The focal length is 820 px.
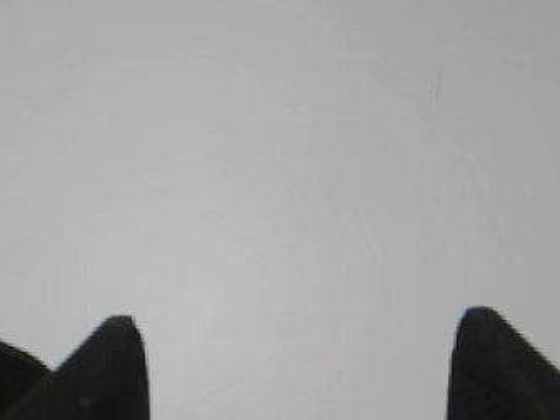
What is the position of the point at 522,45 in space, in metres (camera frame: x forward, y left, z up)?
(0.435, -0.130, 0.088)

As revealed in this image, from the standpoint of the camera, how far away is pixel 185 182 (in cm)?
39.4

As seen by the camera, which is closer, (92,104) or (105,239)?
(105,239)

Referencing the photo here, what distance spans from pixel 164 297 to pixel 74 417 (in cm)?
27.6

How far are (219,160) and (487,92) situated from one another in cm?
14.3

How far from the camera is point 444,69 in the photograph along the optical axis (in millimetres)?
428

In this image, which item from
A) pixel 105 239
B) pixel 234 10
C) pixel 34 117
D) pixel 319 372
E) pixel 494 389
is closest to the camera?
pixel 494 389

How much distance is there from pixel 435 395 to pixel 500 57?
7.52 inches

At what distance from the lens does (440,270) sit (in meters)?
0.368

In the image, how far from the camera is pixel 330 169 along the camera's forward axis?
396 millimetres

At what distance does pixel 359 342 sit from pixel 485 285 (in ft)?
0.209

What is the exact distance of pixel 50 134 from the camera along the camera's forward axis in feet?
1.342

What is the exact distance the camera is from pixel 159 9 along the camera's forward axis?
1.482ft

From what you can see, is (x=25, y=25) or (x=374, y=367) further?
(x=25, y=25)

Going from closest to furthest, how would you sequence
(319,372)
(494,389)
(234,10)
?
(494,389), (319,372), (234,10)

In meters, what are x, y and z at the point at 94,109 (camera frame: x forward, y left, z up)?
(0.417, 0.094, 0.051)

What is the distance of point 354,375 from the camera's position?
13.54 inches

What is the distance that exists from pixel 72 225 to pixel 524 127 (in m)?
0.226

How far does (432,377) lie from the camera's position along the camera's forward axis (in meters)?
0.343

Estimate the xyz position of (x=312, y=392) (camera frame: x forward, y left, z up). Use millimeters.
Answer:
(341, -14, -76)

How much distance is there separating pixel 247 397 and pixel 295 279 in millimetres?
58

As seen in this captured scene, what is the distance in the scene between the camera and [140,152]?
40.3 centimetres
